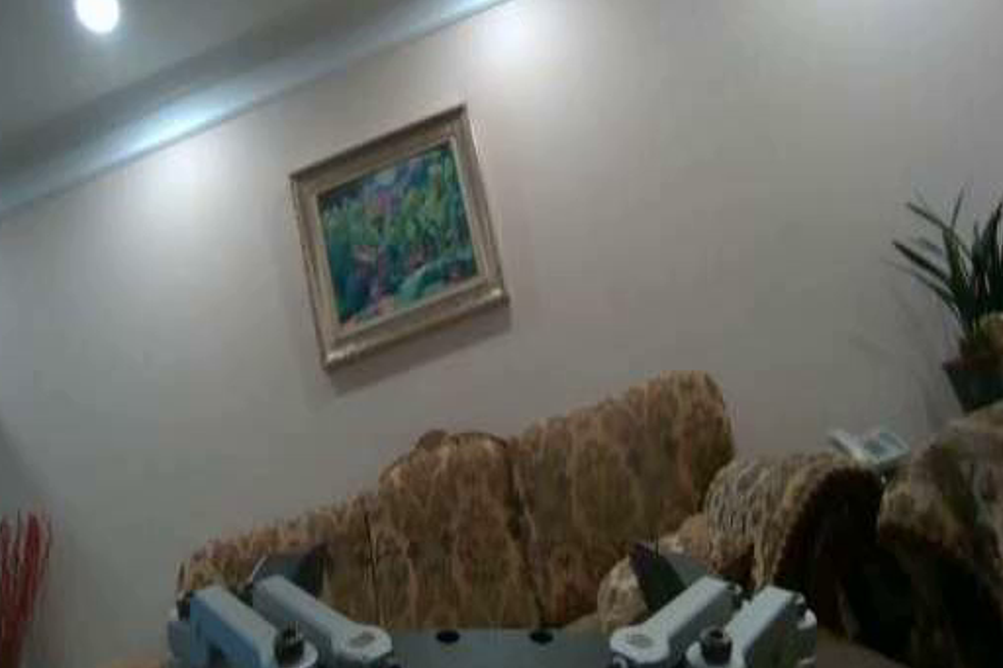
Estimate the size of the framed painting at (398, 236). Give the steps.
Actual span ≈ 80.7 cm
Endpoints: (304, 256), (488, 217)
Span in pixels = √((488 - 304)² + (256 - 217)²) = 188 px
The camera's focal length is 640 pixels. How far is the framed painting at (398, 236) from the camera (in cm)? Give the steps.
Depth = focal length × actual span / span in pixels = 640 × 80.7 / 188 = 274.7 cm
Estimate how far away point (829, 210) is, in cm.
257.2
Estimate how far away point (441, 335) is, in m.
2.69
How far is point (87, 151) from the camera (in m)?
2.93
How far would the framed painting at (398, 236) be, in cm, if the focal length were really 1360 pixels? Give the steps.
Depth = focal length × actual span / span in pixels = 1360 × 80.7 / 188 = 583.8 cm
